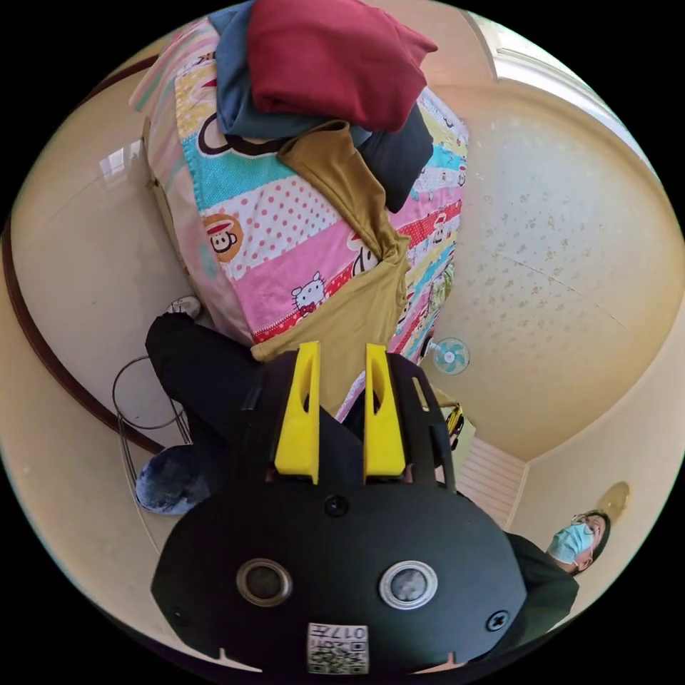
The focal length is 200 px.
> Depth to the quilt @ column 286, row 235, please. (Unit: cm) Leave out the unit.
27.6
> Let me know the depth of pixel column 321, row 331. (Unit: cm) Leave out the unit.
43.9
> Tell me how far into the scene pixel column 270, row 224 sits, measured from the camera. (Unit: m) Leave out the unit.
0.247
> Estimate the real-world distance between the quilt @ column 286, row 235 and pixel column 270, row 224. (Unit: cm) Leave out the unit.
3.4
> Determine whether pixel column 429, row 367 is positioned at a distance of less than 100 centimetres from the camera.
no
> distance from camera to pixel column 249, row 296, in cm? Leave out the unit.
29.0
